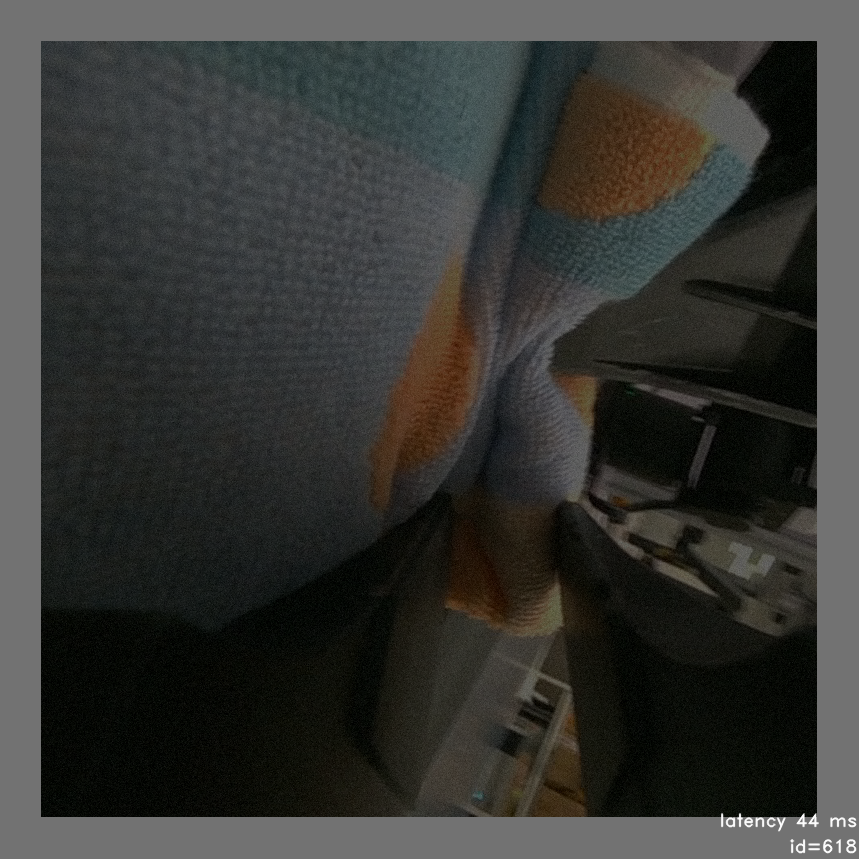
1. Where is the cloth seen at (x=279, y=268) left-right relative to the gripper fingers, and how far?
left: 23 millimetres
